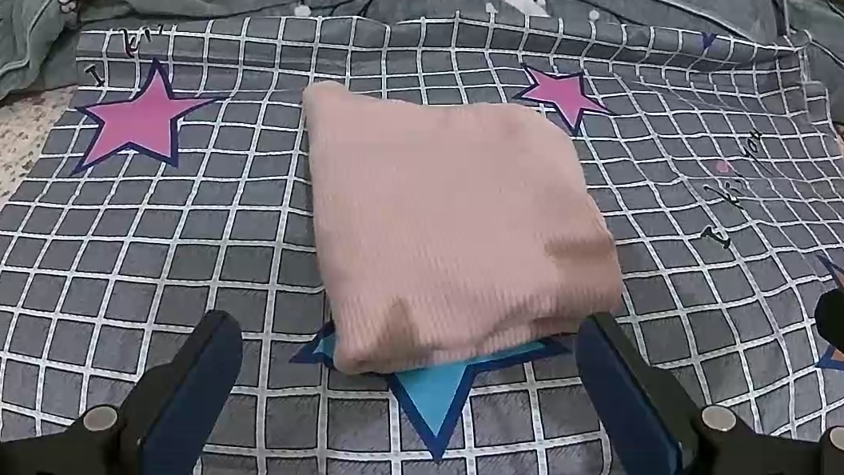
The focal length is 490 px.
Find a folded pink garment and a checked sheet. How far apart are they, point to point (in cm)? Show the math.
Folded pink garment: at (457, 223), depth: about 31.3 cm
Checked sheet: at (113, 271), depth: about 32.2 cm
Offset across the image: about 25.9 cm
Depth offset = 32.2 - 31.3 = 0.9 cm
Distance = sqrt(offset across the image^2 + depth offset^2) = sqrt(25.9^2 + 0.9^2) = 25.9 cm
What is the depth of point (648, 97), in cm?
54.9
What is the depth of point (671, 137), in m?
0.50
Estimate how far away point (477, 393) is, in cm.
27.9
